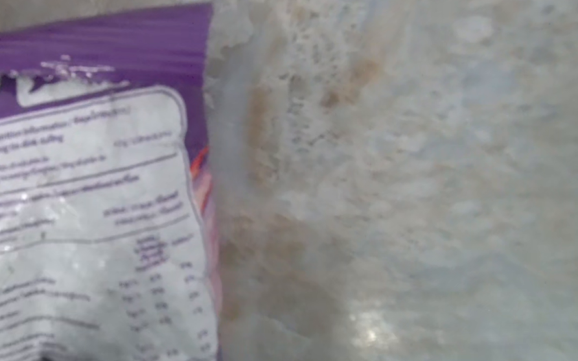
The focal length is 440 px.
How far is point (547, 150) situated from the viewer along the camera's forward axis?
0.336ft

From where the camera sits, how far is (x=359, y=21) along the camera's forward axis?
0.094 m

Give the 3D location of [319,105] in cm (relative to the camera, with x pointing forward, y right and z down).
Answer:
(9.6, 0.5, -1.5)

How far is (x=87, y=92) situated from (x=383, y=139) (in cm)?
6.0

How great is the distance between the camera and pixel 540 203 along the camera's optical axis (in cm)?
10.4

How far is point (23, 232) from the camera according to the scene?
70mm

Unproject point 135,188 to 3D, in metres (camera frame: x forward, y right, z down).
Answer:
(0.072, -0.026, 0.002)

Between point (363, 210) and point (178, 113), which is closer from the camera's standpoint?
point (178, 113)

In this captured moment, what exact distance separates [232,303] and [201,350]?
2.4 cm

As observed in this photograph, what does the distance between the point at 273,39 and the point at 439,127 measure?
3.5 centimetres

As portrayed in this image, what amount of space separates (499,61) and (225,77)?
0.050 metres

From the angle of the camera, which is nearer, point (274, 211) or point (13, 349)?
point (13, 349)

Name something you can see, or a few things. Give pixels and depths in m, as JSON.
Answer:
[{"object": "purple berry packet", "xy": [10, 190], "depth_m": 0.068}]

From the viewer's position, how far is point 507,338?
0.362 ft

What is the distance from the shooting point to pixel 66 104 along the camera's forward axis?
0.221 feet

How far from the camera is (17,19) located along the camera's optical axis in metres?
0.084

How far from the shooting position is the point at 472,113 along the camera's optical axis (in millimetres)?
100
